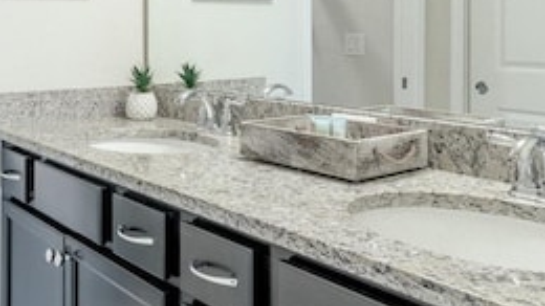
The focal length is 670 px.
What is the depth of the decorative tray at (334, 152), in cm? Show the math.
Edge pixels: (238, 136), (429, 155)
Real size ≈ 40.1 cm
Size in pixels = √((429 - 238)² + (155 - 136)²) = 192 px
Distance from the camera = focal length · real size / size in pixels = 670 · 40.1 / 192 = 139.9 cm
